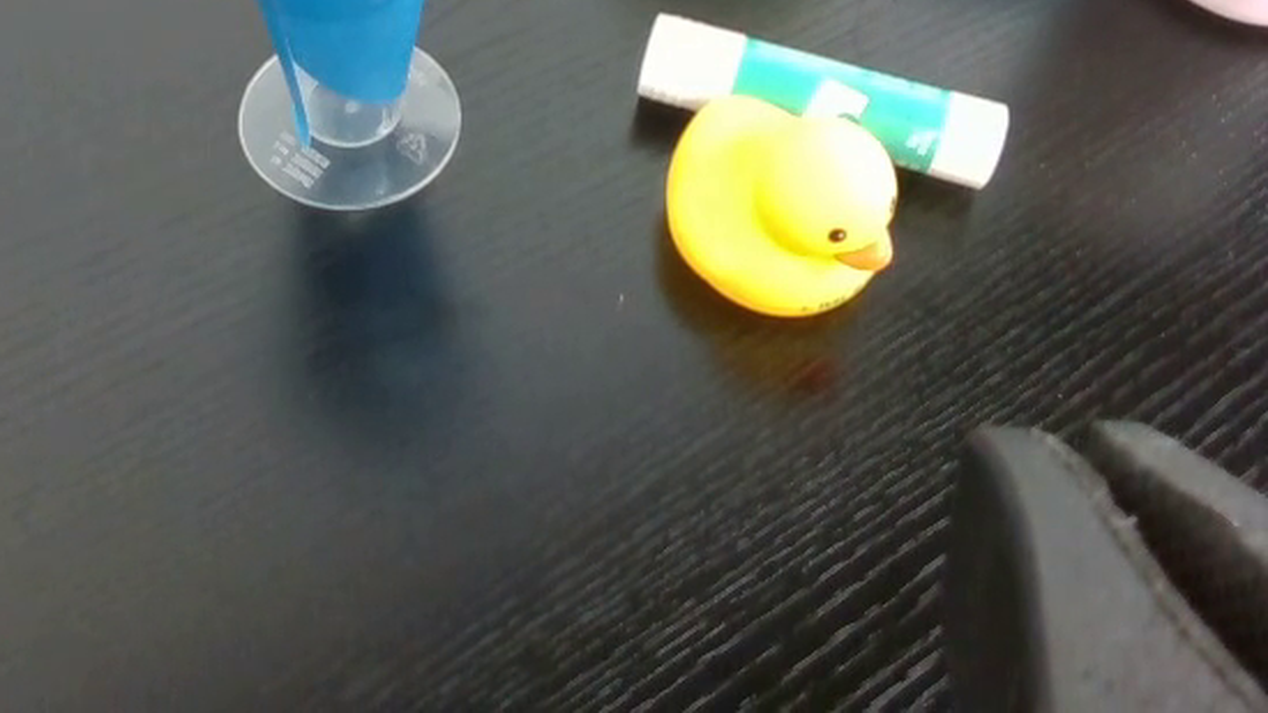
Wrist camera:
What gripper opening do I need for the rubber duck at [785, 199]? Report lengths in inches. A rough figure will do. 2 in.
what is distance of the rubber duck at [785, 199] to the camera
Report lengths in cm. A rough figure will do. 29 cm.
